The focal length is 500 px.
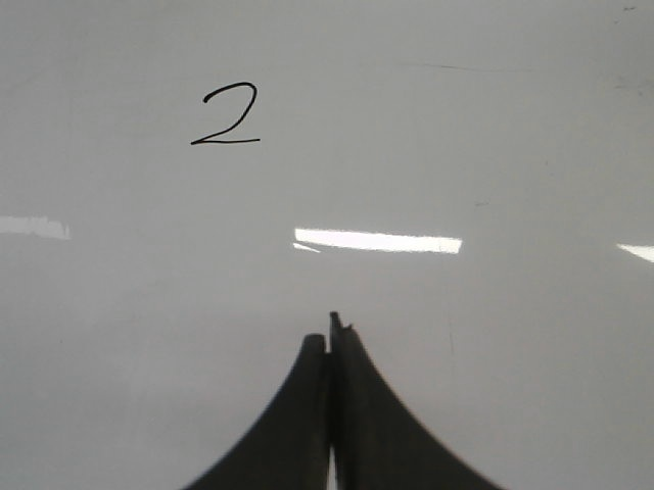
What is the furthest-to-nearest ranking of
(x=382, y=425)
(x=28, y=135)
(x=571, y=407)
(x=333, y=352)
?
(x=28, y=135)
(x=571, y=407)
(x=333, y=352)
(x=382, y=425)

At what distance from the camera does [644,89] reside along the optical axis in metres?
0.354

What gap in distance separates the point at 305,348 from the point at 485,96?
1.007 feet

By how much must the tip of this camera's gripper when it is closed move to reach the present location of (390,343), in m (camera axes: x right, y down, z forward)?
(0.042, 0.043, 0.225)

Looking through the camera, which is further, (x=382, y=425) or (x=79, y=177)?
(x=79, y=177)

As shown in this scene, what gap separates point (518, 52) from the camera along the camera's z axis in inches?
14.18

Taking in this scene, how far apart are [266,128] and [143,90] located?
9.4 centimetres

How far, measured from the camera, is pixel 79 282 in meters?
0.353

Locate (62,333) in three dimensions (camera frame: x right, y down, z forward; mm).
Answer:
(-180, 69, 350)

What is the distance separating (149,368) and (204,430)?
56 mm

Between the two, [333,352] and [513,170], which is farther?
[513,170]

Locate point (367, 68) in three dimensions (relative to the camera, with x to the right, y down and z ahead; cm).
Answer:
(3.1, -11.8, 36.4)

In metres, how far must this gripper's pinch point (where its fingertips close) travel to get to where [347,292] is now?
0.230

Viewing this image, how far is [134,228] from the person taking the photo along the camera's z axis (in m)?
0.356

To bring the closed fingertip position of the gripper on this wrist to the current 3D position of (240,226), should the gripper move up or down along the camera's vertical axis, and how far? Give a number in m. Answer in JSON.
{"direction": "up", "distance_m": 0.037}

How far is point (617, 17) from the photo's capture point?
0.360m

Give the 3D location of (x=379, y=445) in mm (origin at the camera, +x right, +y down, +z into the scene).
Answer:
(8, 30, 70)

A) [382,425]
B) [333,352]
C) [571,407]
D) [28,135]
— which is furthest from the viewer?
[28,135]

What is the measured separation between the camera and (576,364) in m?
0.335

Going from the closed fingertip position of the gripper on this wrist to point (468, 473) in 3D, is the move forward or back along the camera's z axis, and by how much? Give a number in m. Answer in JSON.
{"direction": "back", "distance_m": 0.053}

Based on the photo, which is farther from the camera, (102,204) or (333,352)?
(102,204)

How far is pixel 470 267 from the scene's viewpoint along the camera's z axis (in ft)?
1.133

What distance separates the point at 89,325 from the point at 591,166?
0.363 metres

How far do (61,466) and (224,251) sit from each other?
180 mm

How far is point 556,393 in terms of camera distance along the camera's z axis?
333 millimetres

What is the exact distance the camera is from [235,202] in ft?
1.167

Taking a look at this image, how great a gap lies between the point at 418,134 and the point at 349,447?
1.012 feet
